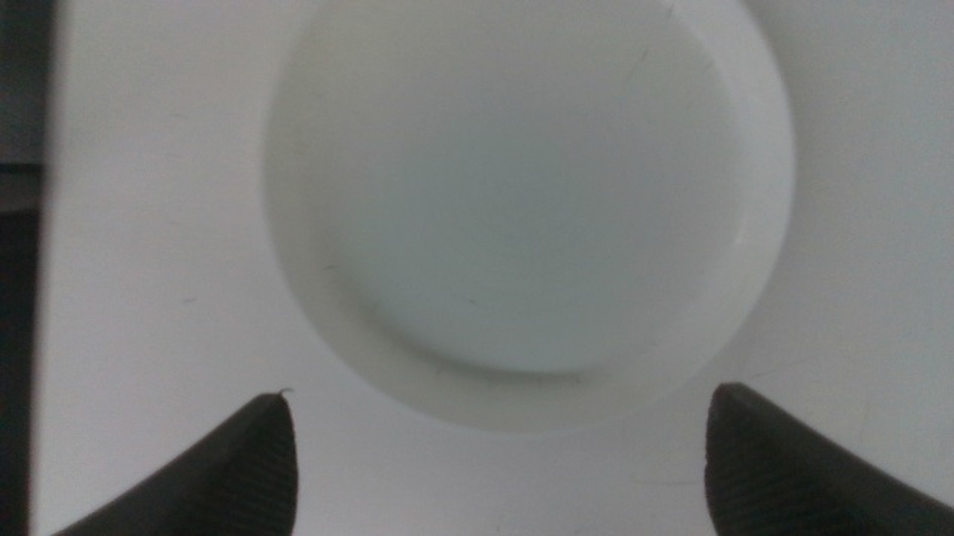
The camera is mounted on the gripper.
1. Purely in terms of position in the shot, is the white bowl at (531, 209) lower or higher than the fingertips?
The white bowl at (531, 209) is higher in the shot.
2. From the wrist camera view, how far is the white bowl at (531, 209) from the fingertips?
About 143 mm straight-line.
